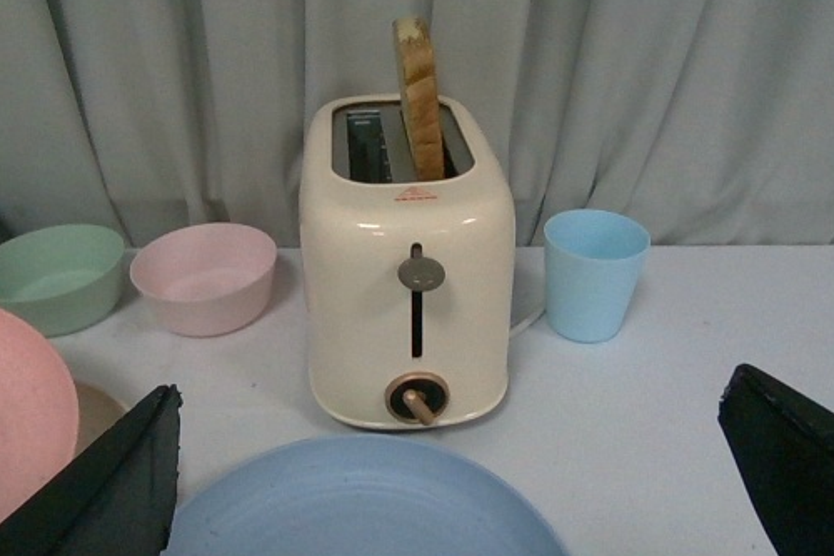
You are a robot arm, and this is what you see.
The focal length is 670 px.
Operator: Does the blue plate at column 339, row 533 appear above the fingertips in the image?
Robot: no
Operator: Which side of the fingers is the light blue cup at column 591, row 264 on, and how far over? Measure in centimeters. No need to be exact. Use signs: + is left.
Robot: -14
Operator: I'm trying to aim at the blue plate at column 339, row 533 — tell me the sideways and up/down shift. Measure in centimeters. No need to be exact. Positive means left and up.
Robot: 3, -25
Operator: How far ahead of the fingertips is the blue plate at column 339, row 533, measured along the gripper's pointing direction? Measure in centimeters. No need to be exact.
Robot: 16
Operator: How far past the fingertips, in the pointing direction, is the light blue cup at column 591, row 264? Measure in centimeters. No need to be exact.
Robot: 32
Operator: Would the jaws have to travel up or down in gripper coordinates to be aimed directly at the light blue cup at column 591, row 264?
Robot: down
